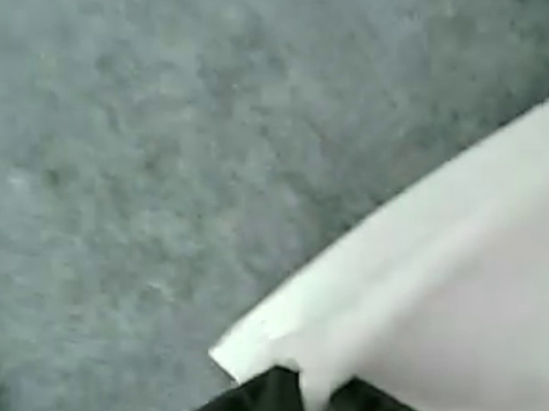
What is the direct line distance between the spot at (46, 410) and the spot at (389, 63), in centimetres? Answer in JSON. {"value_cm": 12.2}
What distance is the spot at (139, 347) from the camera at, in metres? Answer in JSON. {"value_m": 0.217}
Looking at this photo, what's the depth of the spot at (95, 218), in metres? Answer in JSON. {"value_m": 0.229}
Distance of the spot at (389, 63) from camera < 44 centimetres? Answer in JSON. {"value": true}
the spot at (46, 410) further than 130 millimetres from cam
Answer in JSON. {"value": true}
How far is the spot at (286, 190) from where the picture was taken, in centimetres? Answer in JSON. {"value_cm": 21.1}
